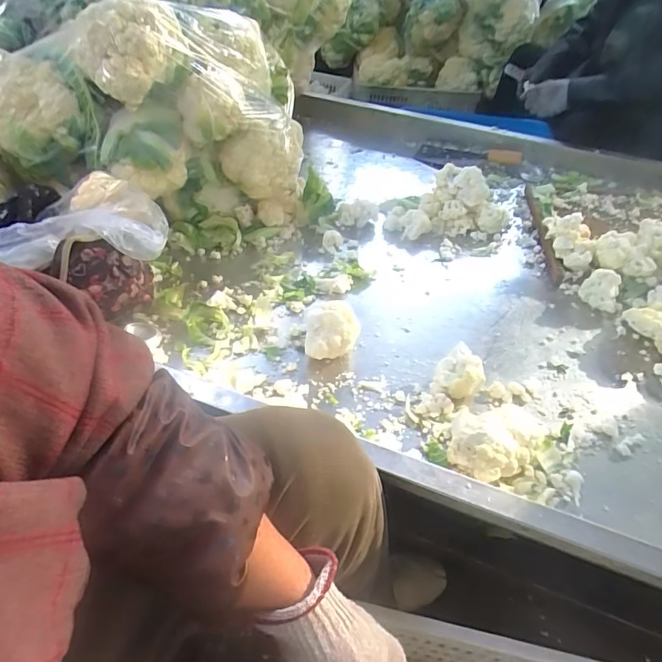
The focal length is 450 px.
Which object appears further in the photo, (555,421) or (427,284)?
(427,284)

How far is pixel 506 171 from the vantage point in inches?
39.92

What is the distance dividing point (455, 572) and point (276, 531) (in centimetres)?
53.7

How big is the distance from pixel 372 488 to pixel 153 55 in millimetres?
635

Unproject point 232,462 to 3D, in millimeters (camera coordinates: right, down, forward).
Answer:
(-74, 99, 336)

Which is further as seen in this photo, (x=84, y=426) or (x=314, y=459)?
(x=314, y=459)

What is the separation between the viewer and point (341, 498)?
405 mm

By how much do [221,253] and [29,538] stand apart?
0.722 m

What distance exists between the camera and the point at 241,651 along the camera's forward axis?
694 millimetres

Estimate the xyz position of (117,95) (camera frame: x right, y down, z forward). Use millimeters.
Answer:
(-314, -346, 656)

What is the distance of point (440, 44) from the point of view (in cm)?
119.2

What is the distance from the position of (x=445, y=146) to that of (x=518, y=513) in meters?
0.872

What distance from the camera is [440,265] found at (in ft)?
2.841

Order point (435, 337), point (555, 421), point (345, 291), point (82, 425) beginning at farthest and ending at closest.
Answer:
point (345, 291)
point (435, 337)
point (555, 421)
point (82, 425)

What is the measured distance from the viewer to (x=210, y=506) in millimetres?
314

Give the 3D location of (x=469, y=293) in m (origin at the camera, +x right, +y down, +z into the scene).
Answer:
(0.252, -0.069, 0.814)

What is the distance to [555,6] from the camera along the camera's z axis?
1.101 metres

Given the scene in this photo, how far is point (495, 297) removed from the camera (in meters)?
0.807

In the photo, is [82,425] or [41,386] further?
[82,425]

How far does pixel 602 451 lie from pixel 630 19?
31.98 inches

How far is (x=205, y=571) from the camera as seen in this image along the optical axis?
0.320 meters

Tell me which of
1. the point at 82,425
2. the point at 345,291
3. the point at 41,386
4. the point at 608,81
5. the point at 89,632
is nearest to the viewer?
the point at 41,386

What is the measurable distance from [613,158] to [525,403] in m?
0.644
